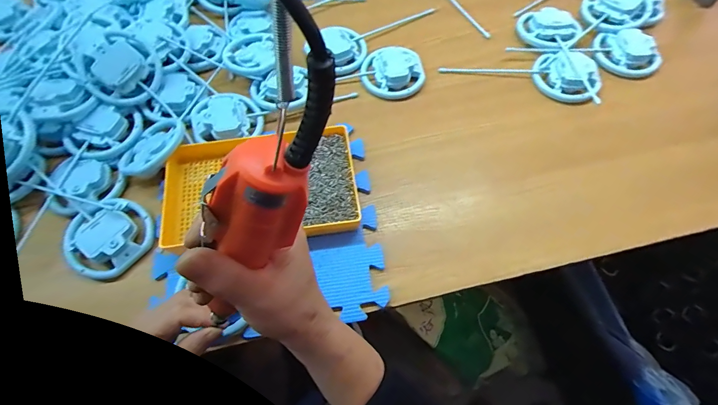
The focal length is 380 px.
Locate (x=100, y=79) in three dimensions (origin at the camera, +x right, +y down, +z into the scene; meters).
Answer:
(-0.388, -0.184, 0.565)

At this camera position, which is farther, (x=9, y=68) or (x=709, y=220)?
(x=9, y=68)

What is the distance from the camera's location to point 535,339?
111.0 centimetres

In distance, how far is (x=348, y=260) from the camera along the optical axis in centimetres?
47.6

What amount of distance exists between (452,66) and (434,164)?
0.199 meters

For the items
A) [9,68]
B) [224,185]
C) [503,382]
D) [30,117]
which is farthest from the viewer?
[503,382]

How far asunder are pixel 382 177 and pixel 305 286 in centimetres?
32.0

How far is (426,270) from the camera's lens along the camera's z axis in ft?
1.579

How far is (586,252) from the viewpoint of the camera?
0.491 metres

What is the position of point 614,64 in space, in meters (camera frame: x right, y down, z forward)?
(0.421, -0.227, 0.621)

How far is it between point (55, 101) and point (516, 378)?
129.0 centimetres

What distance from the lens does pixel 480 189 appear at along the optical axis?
54.3 cm

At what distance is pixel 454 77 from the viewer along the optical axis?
62.6cm

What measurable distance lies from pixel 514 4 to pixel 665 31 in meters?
0.283

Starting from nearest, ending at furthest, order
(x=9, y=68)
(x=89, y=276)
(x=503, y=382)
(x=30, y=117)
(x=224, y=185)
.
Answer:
(x=224, y=185), (x=89, y=276), (x=30, y=117), (x=9, y=68), (x=503, y=382)

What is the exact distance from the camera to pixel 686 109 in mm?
587

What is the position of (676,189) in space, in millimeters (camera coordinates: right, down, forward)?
(445, -18, 528)

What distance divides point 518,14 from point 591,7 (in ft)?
0.401

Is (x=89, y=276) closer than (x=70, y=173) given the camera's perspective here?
Yes

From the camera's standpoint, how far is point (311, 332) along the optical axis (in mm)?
254

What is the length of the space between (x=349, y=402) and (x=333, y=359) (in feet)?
0.124

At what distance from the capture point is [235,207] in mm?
183

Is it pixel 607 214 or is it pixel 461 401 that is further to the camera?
pixel 461 401
